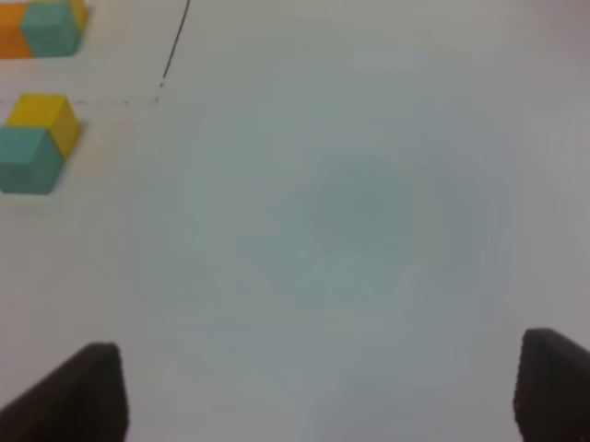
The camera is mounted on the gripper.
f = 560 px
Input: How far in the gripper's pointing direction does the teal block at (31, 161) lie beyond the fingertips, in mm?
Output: 309 mm
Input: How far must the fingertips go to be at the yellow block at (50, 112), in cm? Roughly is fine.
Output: 40 cm
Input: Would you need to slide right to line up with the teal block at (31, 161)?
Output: no
